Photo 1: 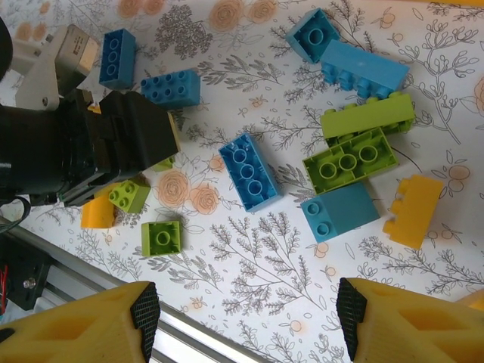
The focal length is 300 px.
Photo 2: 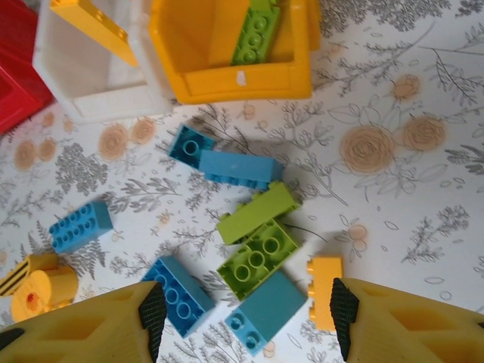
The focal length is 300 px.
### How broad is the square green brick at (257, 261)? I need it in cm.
approx. 3.2 cm

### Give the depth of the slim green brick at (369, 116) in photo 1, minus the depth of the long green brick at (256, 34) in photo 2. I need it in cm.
-4.9 cm

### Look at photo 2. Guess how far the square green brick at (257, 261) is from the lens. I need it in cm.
approx. 23.4 cm

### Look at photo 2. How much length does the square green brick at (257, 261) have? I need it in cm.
approx. 6.2 cm

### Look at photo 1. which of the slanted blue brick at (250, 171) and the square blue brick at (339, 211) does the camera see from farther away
the slanted blue brick

